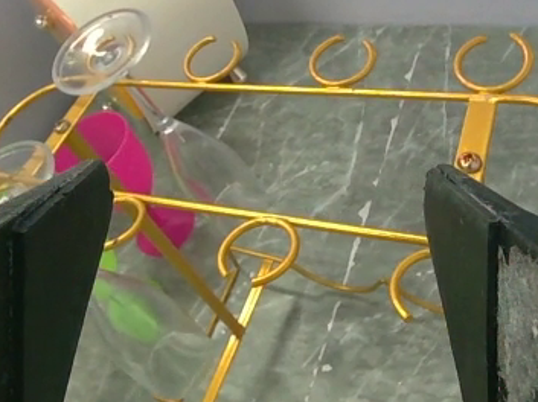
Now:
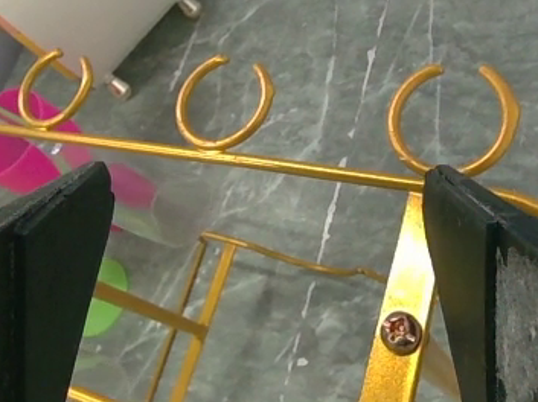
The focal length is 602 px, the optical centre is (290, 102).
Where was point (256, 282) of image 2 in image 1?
[286, 301]
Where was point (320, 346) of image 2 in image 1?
[344, 354]
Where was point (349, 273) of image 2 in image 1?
[372, 287]
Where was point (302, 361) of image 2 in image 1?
[326, 367]
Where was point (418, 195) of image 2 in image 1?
moved
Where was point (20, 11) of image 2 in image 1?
hidden
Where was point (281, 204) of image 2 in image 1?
[311, 237]
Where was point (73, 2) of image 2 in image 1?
[155, 52]
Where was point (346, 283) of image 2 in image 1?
[368, 303]
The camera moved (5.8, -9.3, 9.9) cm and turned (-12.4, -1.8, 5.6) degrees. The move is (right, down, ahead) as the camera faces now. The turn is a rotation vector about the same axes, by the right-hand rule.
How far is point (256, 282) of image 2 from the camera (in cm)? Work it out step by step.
Same point in image 1: (286, 301)
Lens distortion: small
With the camera's turn undone = (286, 301) rotated by (12.4, 1.8, -5.6) degrees = (317, 163)
Disparity in y = 163 - 282 = -119 px
Pixels from centre = 163 - 102 = 61 px
Depth = (focal length * move down - pixels from centre * move ahead) / disparity = (602 * (-9.3) - 61 * 9.9) / (-119) = (-5598.6 - 603.9) / (-119) = -6202.5 / (-119) = 52.1 cm
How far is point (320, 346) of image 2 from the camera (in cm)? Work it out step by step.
Same point in image 1: (344, 354)
Lens distortion: small
With the camera's turn undone = (344, 354) rotated by (12.4, 1.8, -5.6) degrees = (376, 206)
Disparity in y = 206 - 346 = -140 px
Pixels from centre = 206 - 102 = 104 px
Depth = (focal length * move down - pixels from centre * move ahead) / disparity = (602 * (-9.3) - 104 * 9.9) / (-140) = (-5598.6 - 1029.6) / (-140) = -6628.2 / (-140) = 47.3 cm
